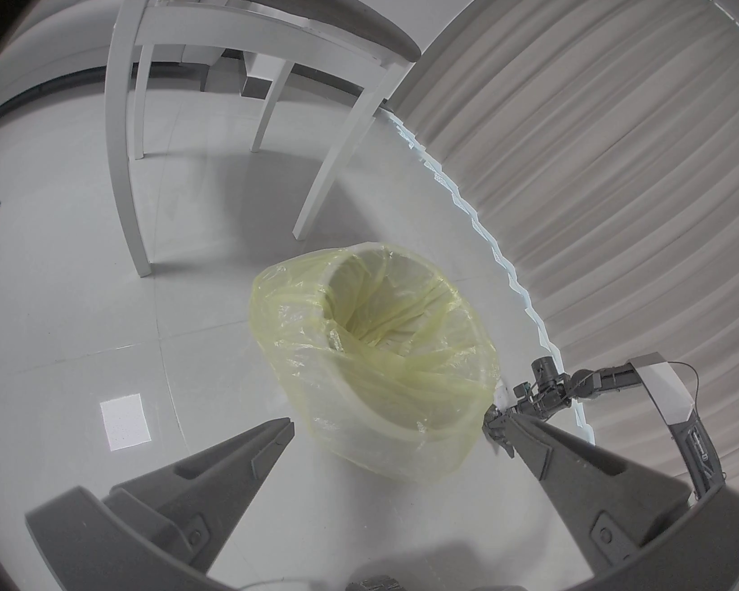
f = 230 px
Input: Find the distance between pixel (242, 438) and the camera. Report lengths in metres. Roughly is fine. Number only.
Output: 0.07
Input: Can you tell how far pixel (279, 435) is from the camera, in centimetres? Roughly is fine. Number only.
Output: 8
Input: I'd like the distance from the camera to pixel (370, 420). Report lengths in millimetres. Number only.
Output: 162
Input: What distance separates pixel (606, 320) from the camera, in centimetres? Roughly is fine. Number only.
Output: 84
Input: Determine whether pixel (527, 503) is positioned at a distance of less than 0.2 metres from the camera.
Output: no
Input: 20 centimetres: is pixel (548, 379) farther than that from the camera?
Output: yes
